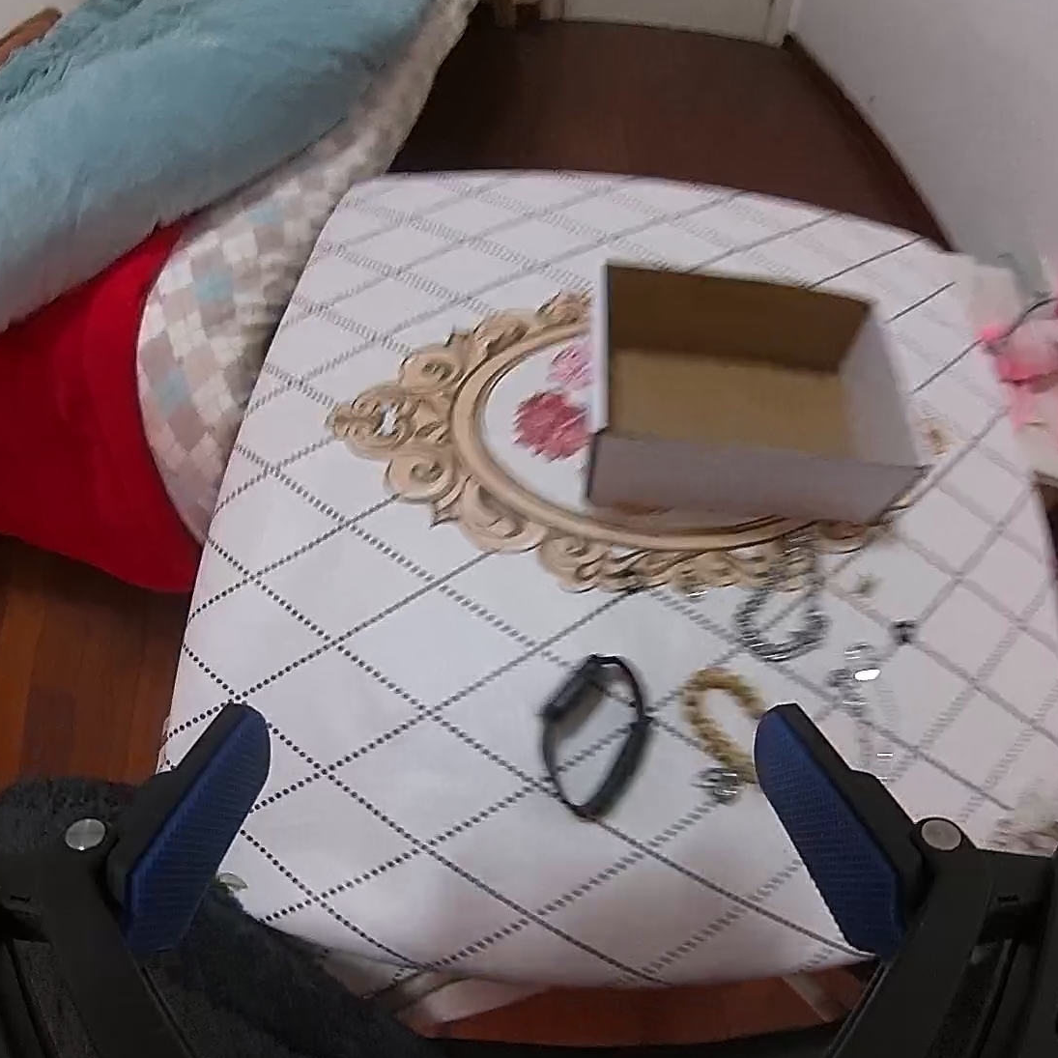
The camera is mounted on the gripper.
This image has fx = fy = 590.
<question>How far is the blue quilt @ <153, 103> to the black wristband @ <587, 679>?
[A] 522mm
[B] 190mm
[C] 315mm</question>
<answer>A</answer>
